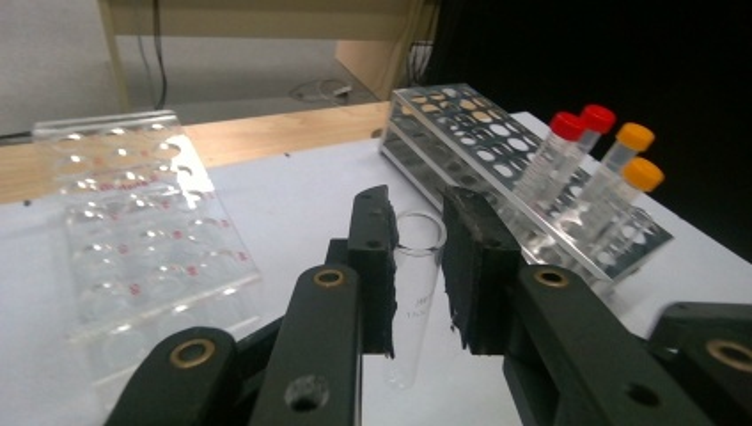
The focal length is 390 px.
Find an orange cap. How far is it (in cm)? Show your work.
Pixel: (642, 174)
Edges: (629, 161), (654, 187)
Size in the image = √((654 - 629)² + (187 - 161)²) = 36 px
Actual size ≈ 2.1 cm
Distance = focal length × actual size / size in the image = 390 × 2.1 / 36 = 22.8 cm
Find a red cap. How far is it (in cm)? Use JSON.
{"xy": [598, 119], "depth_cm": 27.0}
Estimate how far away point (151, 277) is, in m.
0.174
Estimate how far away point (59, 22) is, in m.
1.882
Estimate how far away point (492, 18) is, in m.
1.300
